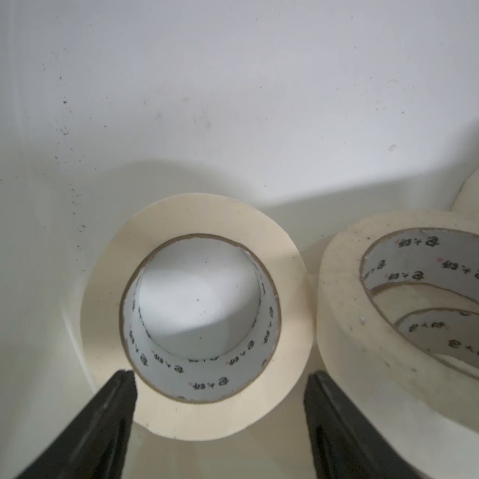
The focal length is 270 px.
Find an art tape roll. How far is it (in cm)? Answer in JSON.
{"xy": [199, 262], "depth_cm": 16.1}
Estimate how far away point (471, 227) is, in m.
0.14
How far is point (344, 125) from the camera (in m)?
0.16
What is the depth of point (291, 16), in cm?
15.5
